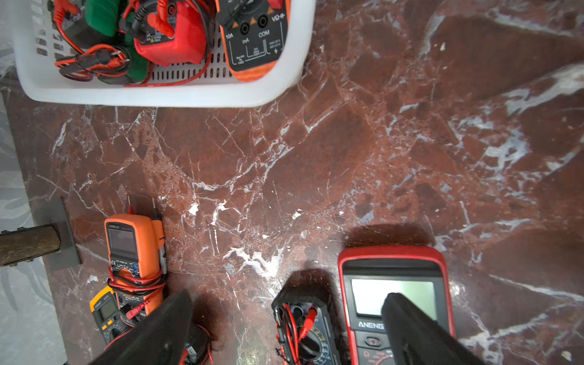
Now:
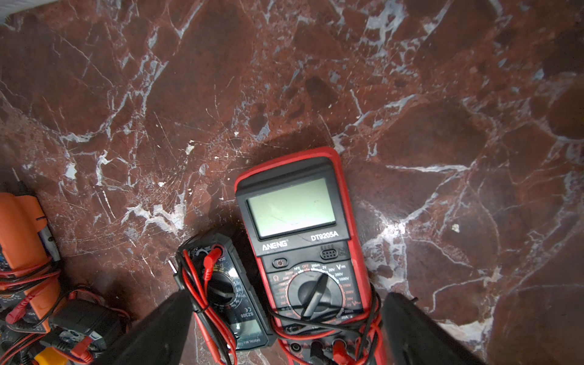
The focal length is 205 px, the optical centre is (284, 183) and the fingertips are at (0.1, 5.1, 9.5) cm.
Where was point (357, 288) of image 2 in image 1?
out of view
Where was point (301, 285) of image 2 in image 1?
out of view
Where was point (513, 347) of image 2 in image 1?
out of view
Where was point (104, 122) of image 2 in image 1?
[229, 180]
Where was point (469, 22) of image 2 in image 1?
out of view
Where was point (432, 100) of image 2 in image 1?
[550, 228]
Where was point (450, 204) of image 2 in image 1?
[562, 330]
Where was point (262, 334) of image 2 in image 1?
out of view
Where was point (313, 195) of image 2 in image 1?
[418, 294]
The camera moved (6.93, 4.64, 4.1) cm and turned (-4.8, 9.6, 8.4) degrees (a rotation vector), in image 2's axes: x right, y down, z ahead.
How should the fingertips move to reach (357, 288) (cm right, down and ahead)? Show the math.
Same point in image 1: out of view, so can't triangulate
Estimated depth ~ 16.1 cm
Right of the camera ~ 5.7 cm
Down from the camera ~ 7.7 cm
From the fingertips = (right, down, depth) - fingertips = (5.7, 7.7, 16.1) - (0.1, 5.1, 9.5) = (5.6, 2.6, 6.6) cm
Between the fingers? no
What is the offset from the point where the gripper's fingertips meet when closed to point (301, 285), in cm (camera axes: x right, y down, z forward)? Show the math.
Same point in image 1: out of view, so can't triangulate
Estimated depth ~ 17.0 cm
Right of the camera ~ 1.4 cm
Down from the camera ~ 7.9 cm
From the fingertips = (right, down, depth) - fingertips = (1.4, 7.9, 17.0) - (0.1, 5.1, 9.5) = (1.3, 2.8, 7.5) cm
Between the fingers? no
